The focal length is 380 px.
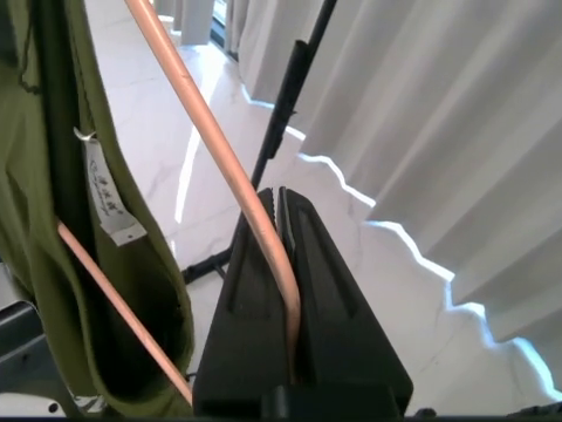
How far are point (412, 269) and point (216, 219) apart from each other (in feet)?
2.48

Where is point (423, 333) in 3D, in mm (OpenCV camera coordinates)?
(468, 406, 1304)

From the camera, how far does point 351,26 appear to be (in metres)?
1.37

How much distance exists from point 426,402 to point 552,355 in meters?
0.47

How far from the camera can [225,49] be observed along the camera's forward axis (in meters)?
1.98

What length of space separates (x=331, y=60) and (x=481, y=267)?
0.92m

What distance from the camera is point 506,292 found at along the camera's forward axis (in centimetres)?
129.8

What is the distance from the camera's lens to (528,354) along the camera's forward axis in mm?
1351

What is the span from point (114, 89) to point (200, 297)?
1045mm

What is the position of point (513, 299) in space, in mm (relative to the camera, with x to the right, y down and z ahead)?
(747, 286, 1293)

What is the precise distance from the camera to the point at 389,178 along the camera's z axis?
1.52 meters

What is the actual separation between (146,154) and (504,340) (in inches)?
55.98

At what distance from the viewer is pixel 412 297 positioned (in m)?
1.39

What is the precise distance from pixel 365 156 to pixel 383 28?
46.1cm

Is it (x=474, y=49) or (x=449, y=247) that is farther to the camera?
(x=449, y=247)

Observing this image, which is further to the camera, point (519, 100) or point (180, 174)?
point (180, 174)

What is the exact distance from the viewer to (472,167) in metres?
1.25

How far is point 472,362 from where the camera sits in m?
1.29

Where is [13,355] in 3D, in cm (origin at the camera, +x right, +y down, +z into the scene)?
(-25.2, 13.7, 33.2)

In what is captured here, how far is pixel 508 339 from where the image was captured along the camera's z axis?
51.89 inches
